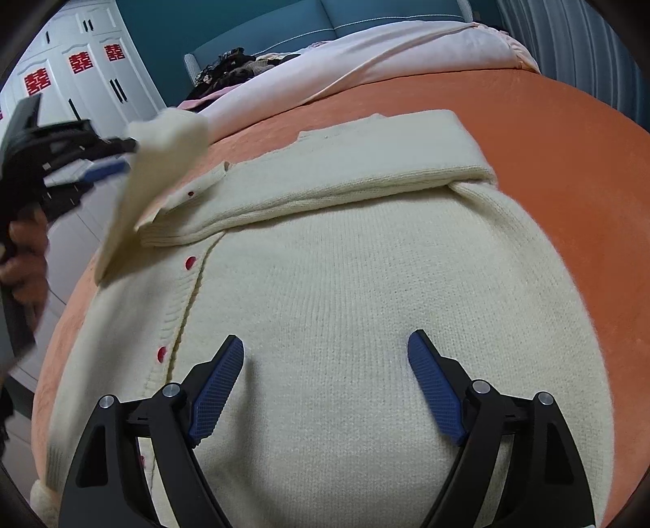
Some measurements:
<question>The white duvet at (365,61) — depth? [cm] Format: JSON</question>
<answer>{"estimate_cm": 58.3}</answer>
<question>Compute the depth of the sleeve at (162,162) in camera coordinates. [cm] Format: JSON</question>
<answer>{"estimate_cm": 20.7}</answer>
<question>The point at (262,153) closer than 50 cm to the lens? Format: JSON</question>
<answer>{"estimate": true}</answer>
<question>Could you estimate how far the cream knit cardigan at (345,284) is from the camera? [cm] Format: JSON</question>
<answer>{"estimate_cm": 13.1}</answer>
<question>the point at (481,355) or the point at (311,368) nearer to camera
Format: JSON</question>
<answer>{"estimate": "point at (481,355)"}</answer>
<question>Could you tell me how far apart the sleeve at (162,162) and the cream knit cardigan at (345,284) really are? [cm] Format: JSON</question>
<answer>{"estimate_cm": 23.6}</answer>
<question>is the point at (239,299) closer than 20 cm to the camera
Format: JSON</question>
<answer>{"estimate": true}</answer>
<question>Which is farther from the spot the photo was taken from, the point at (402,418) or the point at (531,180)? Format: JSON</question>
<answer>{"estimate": "point at (531,180)"}</answer>
